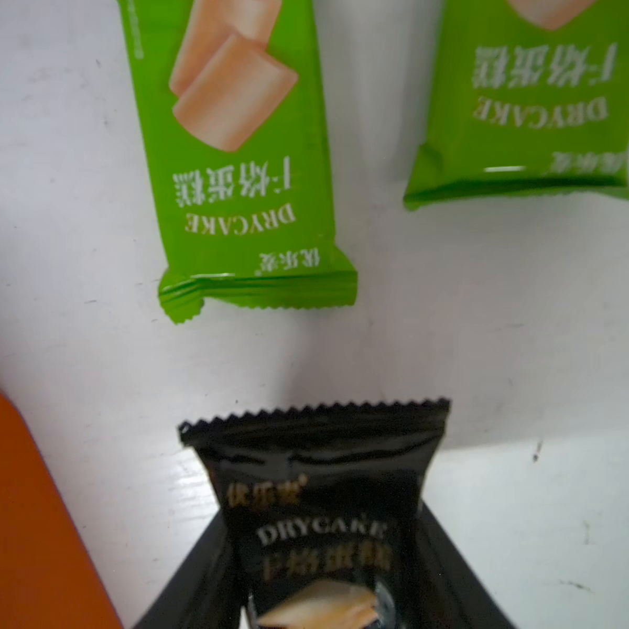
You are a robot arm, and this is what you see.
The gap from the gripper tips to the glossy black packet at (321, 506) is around 3.1 centimeters.
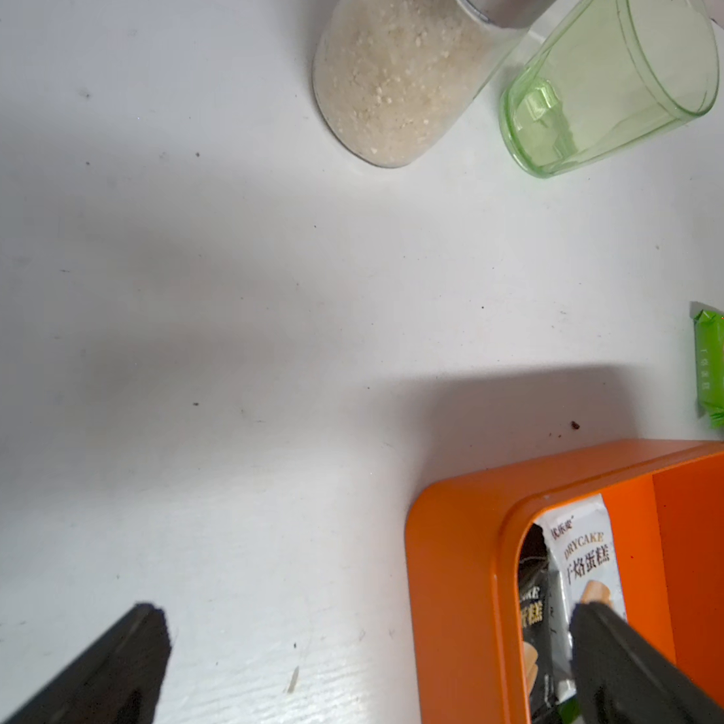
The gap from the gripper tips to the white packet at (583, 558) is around 13.4 centimeters.
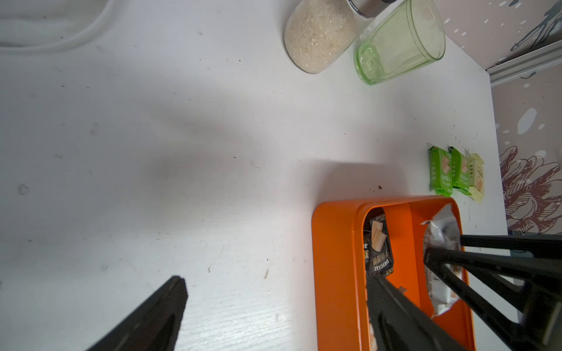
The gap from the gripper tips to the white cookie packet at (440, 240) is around 18.3 centimeters.
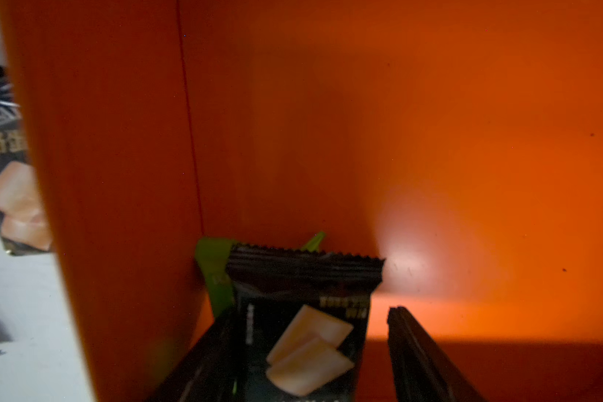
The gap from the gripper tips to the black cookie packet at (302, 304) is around 2.8 centimeters.
